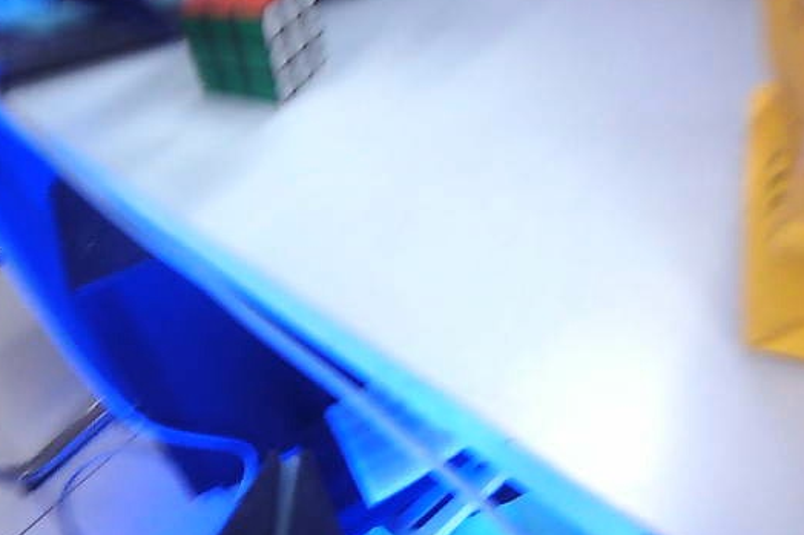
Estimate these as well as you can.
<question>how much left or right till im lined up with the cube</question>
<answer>left: 52 mm</answer>
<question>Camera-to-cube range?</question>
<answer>369 mm</answer>
